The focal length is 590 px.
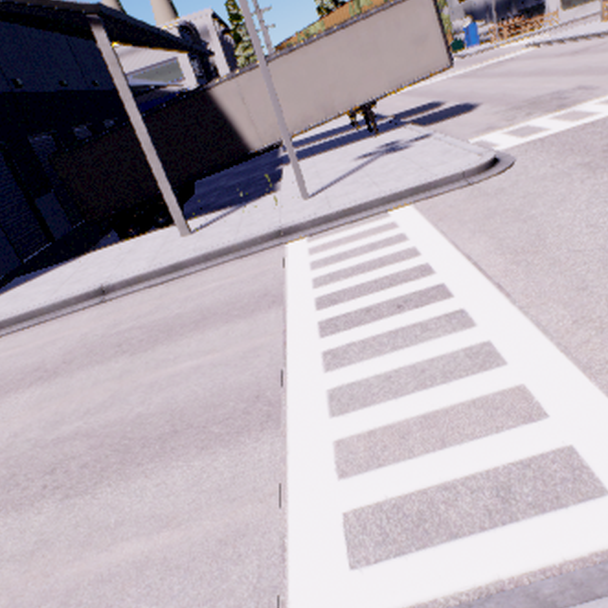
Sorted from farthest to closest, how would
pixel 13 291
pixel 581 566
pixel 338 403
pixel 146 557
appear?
pixel 13 291 → pixel 338 403 → pixel 146 557 → pixel 581 566

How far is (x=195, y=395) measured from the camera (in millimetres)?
7429

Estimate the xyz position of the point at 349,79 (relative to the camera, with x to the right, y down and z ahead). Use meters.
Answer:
(1.83, -8.13, 22.97)

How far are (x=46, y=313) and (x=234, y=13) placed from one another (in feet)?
261

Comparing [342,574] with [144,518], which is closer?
[342,574]

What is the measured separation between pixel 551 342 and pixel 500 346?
1.73 feet

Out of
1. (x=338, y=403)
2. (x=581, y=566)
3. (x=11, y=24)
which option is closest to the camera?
(x=581, y=566)

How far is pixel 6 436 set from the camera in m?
8.20

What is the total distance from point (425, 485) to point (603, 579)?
1.57m

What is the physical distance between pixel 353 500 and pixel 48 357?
8.18m

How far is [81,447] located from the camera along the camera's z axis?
711cm

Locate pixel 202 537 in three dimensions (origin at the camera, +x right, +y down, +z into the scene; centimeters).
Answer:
(-83, 196, 477)

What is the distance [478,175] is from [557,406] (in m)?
9.45

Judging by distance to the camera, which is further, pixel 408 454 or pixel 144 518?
pixel 144 518

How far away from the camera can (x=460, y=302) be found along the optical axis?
7499 millimetres

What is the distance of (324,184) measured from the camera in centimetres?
1733

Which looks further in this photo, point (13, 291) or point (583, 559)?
point (13, 291)

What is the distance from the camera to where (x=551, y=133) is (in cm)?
1545

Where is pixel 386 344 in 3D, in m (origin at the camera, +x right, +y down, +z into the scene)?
(1.02, 0.52, 7.05)

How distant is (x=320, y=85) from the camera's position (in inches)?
906

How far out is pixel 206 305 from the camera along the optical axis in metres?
10.9

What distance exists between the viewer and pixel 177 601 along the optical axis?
417 cm

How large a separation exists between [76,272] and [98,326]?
5.22 m
